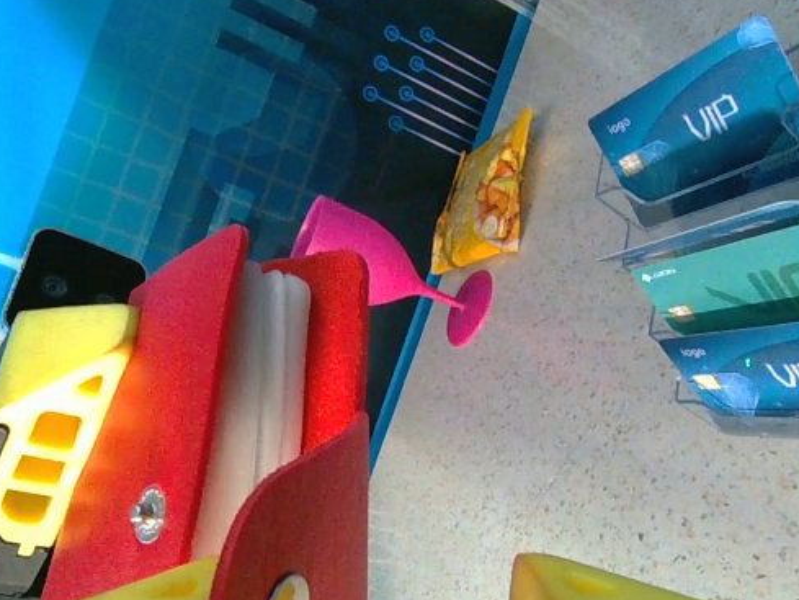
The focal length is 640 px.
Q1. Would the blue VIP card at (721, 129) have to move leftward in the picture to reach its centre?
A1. yes

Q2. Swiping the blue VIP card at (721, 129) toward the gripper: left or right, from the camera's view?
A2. left

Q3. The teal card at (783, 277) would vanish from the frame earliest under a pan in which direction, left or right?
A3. left

